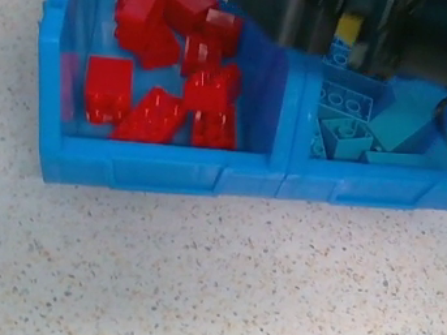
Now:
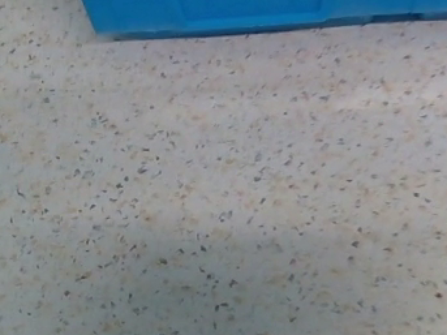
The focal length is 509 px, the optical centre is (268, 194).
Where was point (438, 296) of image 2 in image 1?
out of view
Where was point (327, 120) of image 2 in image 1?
[208, 266]
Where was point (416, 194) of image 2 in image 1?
[261, 329]
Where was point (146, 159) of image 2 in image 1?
[71, 284]
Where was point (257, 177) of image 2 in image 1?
[154, 307]
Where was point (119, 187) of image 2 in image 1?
[48, 305]
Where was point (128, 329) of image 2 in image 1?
out of view
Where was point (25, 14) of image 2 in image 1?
out of view
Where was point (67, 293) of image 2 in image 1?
out of view
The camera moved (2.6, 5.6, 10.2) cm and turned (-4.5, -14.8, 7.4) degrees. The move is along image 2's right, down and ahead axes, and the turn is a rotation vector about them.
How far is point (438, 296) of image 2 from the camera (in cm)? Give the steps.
Match in image 1: out of view, so can't triangulate
Depth by eye ≈ 20.0 cm
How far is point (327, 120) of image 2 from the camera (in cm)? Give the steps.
Match in image 1: (208, 266)
Lens distortion: small
Corrected for the turn = (208, 266) rotated by (4.5, 14.8, -7.4) degrees = (347, 224)
Disparity in y = 224 − 120 = 104 px
Pixels from centre = 224 − 194 = 30 px
Depth = (focal length × move down − pixels from centre × move ahead) / disparity = (509 × 5.6 − 30 × 10.2) / 104 = (2850.4 − 306) / 104 = 2544.4 / 104 = 24.5 cm
